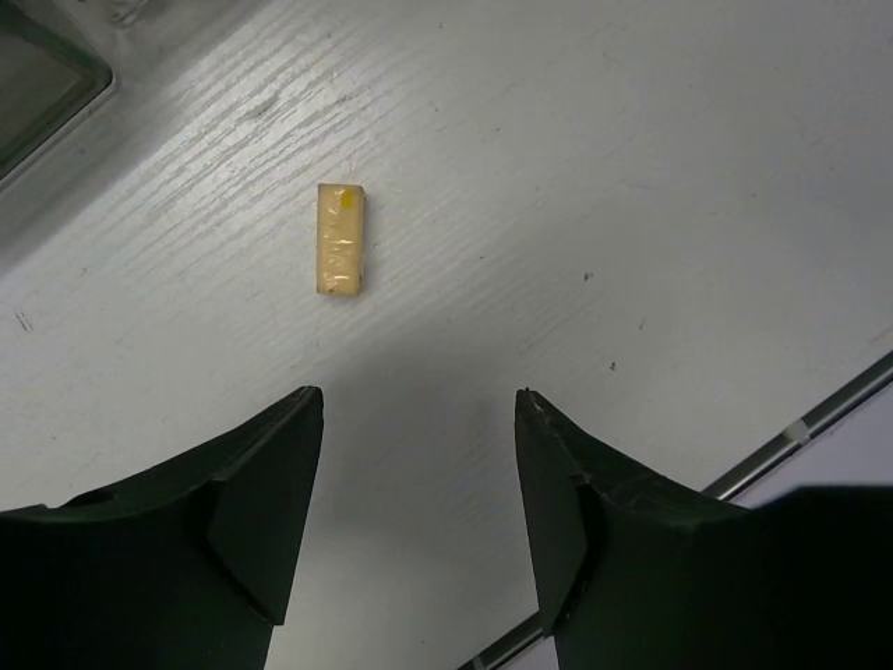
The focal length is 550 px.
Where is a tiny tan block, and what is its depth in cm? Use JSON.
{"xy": [339, 205], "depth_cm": 15.8}
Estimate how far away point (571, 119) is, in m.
0.182
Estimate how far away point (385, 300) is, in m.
0.186
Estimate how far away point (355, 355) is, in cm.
18.9
